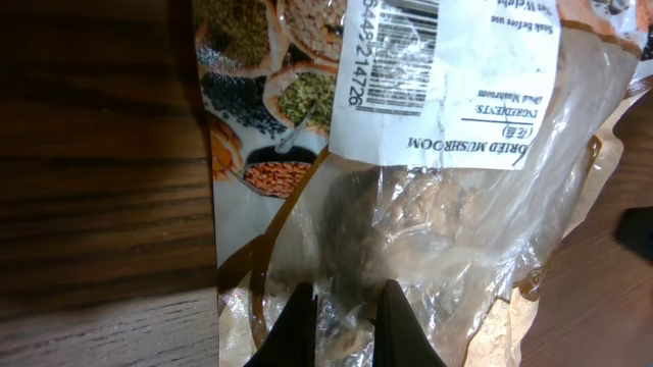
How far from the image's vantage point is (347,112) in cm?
6.8

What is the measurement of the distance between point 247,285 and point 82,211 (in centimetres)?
4.2

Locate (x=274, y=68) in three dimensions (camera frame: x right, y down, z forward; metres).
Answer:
(-0.010, -0.022, 0.062)

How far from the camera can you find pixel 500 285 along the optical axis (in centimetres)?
11.7

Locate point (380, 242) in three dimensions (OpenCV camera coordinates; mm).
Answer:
(14, 15, 85)

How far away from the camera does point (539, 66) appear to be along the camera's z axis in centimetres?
7.3

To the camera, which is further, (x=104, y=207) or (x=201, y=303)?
(x=201, y=303)

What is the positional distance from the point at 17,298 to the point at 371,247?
80mm

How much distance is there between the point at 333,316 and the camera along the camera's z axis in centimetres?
9.3

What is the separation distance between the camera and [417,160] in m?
0.07

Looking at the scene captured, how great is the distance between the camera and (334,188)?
7.9cm

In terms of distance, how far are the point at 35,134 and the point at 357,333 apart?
89mm

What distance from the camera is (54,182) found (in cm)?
6.6

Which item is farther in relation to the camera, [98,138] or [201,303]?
[201,303]

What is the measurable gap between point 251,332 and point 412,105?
75 millimetres

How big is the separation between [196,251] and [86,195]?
0.03 meters

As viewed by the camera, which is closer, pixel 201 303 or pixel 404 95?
pixel 404 95

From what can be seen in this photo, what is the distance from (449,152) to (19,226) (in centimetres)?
9.1

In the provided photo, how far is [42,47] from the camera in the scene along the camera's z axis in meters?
0.06

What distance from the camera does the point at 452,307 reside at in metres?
0.11

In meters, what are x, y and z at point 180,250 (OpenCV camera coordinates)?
(-0.038, 0.017, 0.084)
